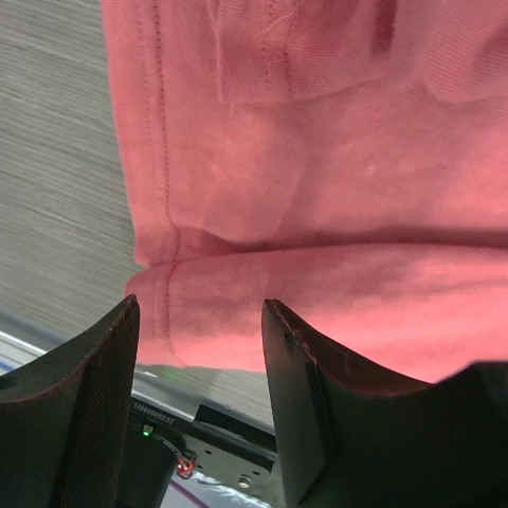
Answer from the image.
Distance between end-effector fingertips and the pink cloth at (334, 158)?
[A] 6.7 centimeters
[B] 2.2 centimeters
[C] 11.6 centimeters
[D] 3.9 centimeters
[A]
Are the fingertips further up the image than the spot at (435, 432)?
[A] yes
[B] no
[A]
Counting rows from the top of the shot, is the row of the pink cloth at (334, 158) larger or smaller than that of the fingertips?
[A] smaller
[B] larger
[A]
